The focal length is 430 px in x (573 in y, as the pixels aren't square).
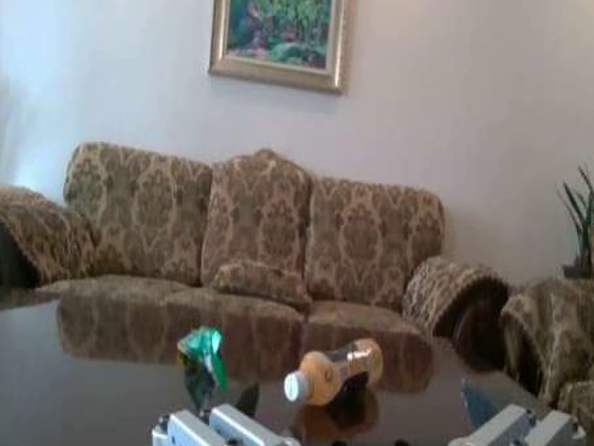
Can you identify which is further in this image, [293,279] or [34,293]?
[293,279]

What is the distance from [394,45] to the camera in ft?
8.672

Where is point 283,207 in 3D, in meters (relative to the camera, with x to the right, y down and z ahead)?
(-0.068, -0.063, 2.338)

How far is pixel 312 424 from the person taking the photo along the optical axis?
606 mm

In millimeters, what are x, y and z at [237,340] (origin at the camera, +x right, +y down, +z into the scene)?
(-136, 206, 998)

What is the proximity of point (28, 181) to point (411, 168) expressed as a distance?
7.577 ft

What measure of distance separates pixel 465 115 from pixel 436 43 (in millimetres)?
384

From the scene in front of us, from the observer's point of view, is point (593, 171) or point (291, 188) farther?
point (593, 171)

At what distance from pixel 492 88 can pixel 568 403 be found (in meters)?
1.833

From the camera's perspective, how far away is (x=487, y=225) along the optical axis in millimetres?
2613

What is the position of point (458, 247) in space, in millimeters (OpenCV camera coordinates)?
(1026, 116, 2597)

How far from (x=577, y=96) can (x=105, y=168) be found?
2.878m

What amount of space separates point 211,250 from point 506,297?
4.817 feet

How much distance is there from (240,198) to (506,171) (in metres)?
1.681

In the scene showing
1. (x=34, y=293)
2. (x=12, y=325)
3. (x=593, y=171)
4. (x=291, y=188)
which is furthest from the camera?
(x=593, y=171)

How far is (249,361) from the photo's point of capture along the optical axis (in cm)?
86.4

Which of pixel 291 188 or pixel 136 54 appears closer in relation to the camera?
pixel 291 188

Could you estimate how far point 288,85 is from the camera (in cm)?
265.5

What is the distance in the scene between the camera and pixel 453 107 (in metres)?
2.632

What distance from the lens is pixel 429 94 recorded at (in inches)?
103.81

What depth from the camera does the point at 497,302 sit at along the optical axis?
166.6 centimetres

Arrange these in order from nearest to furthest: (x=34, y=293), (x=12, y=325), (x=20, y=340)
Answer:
1. (x=20, y=340)
2. (x=12, y=325)
3. (x=34, y=293)

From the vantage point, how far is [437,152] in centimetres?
263.1
